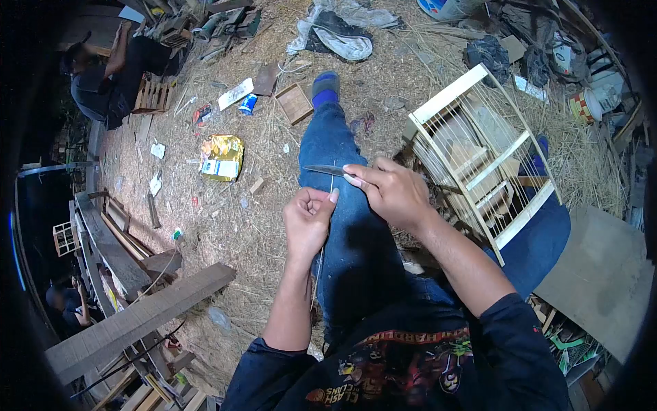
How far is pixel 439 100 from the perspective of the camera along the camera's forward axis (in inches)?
11.99

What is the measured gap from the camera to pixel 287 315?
0.34m

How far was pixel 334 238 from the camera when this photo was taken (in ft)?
1.21

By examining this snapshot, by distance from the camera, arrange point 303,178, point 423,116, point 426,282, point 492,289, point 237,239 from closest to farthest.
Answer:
point 492,289
point 423,116
point 303,178
point 426,282
point 237,239

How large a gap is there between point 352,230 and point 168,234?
1339 mm

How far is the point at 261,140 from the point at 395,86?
0.61 meters

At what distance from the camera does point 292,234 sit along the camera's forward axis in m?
0.33

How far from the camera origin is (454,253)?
10.73 inches

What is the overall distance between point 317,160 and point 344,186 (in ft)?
0.21

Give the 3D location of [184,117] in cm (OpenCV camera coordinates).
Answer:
(-89.3, -54.8, 99.9)

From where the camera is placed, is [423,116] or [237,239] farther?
[237,239]

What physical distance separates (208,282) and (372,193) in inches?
32.66

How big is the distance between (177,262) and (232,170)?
699 millimetres

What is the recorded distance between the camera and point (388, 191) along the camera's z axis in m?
0.29

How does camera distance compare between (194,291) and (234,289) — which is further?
(234,289)

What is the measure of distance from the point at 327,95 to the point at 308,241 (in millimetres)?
624

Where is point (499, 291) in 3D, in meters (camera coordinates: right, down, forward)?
(0.263, 0.132, 0.227)

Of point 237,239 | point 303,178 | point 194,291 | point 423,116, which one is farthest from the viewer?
point 237,239

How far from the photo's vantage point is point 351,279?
0.37m

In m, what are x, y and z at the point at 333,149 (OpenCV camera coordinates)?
(0.009, -0.099, 0.364)

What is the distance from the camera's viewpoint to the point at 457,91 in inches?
11.45

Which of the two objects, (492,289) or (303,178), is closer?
(492,289)

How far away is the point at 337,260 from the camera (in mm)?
375
